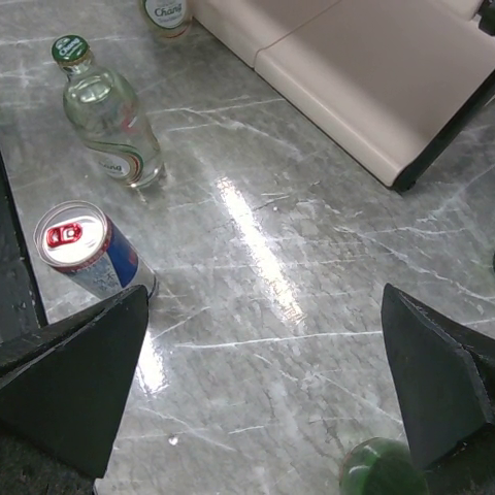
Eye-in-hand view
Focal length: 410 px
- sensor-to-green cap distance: 30.4 cm
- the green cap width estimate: 2.6 cm
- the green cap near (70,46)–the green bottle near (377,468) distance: 37.3 cm
